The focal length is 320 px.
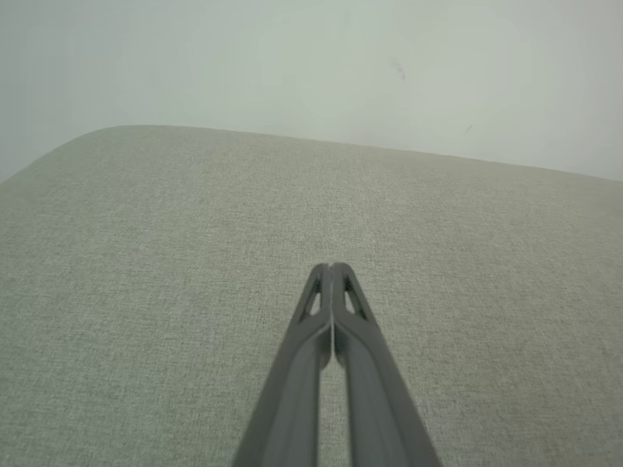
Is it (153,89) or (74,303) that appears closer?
(74,303)

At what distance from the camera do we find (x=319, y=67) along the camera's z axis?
0.54 m

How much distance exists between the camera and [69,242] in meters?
0.23

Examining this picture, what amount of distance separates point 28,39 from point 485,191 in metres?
0.76

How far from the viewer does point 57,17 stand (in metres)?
0.51

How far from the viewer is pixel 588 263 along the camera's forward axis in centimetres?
24.8

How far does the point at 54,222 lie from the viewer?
0.809 feet

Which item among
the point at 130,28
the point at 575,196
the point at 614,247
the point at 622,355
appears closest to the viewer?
the point at 622,355

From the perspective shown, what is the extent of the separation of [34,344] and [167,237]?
9.6 centimetres

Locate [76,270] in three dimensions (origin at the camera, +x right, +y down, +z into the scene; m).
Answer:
(-0.151, 0.024, 0.207)

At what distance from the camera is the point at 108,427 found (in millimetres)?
143

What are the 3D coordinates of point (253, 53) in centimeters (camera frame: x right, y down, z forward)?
(-9.9, -30.5, 53.4)

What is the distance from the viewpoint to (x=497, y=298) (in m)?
0.21

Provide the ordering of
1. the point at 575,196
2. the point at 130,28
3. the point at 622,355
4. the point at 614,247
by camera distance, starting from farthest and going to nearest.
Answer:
the point at 130,28, the point at 575,196, the point at 614,247, the point at 622,355

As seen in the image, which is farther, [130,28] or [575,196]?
[130,28]

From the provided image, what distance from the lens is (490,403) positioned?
0.531 ft

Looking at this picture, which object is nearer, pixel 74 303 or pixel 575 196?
pixel 74 303

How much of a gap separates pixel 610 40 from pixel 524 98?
164 mm

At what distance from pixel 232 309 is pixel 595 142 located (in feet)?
2.58

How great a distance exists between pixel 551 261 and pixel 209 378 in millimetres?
260

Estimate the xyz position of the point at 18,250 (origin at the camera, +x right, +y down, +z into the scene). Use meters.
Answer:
(-0.204, 0.012, 0.222)

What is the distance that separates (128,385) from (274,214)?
0.15 metres

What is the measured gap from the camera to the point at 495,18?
0.49m
